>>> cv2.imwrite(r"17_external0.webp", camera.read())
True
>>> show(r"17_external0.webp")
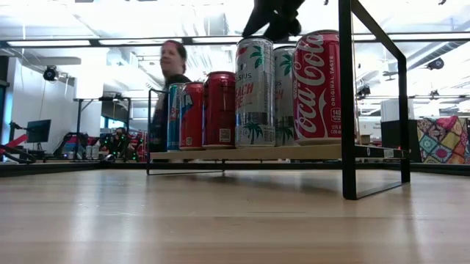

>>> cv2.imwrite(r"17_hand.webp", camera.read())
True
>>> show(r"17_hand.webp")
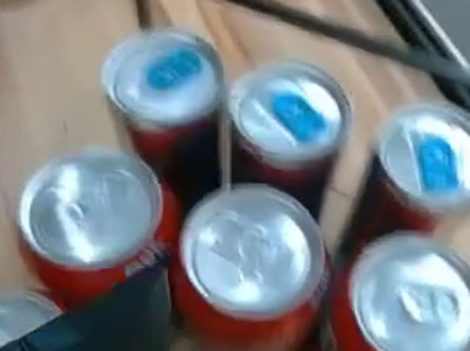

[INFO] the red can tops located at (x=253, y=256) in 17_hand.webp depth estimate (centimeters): 22.4
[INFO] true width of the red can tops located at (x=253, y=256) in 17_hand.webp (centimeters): 6.0
